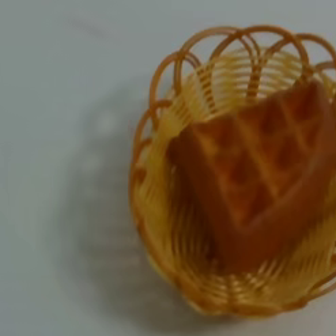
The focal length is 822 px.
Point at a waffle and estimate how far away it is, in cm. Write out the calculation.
Position in the image: (261, 169)
Edge pixels: (240, 107), (301, 233)
Size in the image = sqrt((301 - 240)**2 + (233 - 107)**2) = 140 px
True size ~ 6.9 cm
Distance from the camera = focal length * true size / size in the image = 822 * 6.9 / 140 = 40.5 cm
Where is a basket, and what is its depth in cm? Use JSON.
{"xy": [164, 222], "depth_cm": 40.4}
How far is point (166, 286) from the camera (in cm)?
41.0
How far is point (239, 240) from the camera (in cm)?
38.4
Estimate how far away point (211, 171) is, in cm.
39.7
